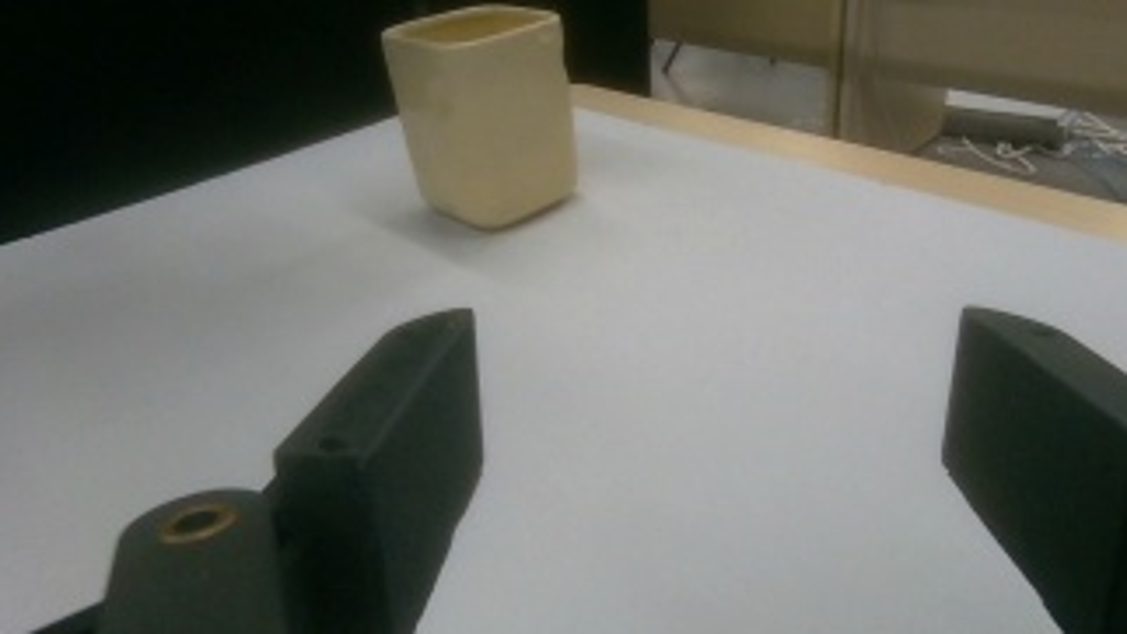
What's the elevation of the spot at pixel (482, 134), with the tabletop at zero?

0.058 m

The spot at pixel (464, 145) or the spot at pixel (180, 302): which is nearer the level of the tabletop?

The spot at pixel (180, 302)

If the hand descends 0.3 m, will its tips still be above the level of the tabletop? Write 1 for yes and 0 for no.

0

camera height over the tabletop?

0.196 m

